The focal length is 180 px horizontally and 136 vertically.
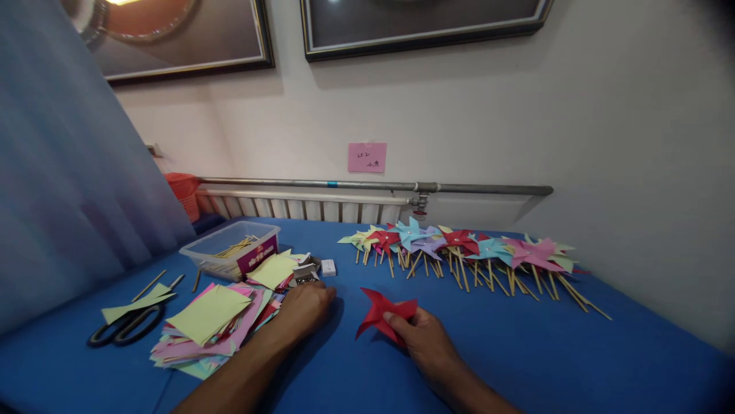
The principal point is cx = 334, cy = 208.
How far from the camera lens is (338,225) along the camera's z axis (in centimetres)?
82.5

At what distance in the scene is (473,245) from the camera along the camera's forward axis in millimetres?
490

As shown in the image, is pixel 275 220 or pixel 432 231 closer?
pixel 432 231

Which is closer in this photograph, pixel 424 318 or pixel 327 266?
pixel 424 318

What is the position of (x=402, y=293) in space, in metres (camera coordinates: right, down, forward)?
(0.156, 0.258, 0.415)

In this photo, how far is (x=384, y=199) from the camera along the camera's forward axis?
0.74 m

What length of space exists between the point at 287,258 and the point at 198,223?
2.380 feet

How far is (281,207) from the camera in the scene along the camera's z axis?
0.89 m

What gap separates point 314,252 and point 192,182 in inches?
28.61

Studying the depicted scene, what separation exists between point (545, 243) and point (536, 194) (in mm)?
309

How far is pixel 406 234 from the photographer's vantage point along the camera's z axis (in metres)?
0.53

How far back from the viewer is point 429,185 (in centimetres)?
67.1

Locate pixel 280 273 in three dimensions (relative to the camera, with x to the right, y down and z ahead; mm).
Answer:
(-136, 217, 457)

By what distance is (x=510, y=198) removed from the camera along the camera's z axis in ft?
2.28

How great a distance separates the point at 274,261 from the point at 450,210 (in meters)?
0.74

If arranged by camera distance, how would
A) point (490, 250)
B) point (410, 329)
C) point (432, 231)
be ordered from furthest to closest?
1. point (432, 231)
2. point (490, 250)
3. point (410, 329)

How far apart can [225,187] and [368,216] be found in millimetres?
703

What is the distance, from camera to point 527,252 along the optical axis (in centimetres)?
44.2

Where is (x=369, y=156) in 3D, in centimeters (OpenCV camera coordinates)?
(14.0, -27.9, 71.8)

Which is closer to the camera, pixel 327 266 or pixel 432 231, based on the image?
pixel 327 266

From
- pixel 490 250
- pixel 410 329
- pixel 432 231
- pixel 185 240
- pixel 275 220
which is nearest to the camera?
pixel 410 329

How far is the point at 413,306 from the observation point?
302 millimetres

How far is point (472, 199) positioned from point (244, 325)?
34.95 inches
